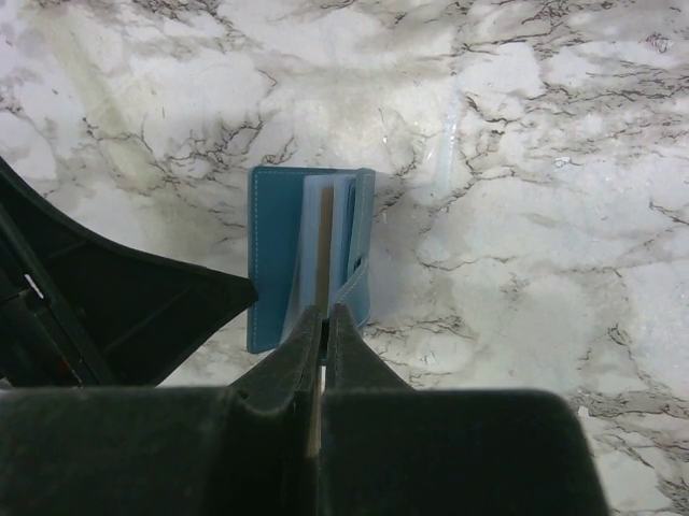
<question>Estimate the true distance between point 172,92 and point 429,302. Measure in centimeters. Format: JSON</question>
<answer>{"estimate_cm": 22.3}</answer>
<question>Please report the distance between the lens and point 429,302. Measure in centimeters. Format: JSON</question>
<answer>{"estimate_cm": 26.4}</answer>
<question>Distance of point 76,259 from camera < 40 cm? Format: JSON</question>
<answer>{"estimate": true}</answer>
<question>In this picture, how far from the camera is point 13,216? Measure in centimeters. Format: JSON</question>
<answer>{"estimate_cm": 14.6}</answer>
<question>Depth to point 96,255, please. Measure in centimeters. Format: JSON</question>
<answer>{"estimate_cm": 16.5}</answer>
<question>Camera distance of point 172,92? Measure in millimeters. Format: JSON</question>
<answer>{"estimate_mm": 288}</answer>
